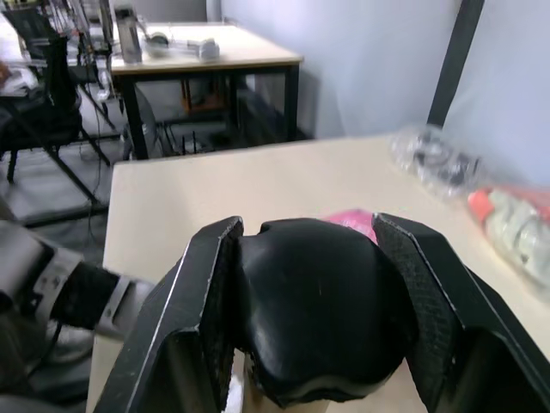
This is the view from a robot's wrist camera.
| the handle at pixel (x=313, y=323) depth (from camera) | 6.6 centimetres |
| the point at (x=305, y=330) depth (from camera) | 6.6 centimetres |
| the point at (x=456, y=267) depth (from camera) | 6.6 centimetres |
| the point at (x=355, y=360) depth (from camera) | 6.4 centimetres |
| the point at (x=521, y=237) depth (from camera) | 49.4 centimetres |
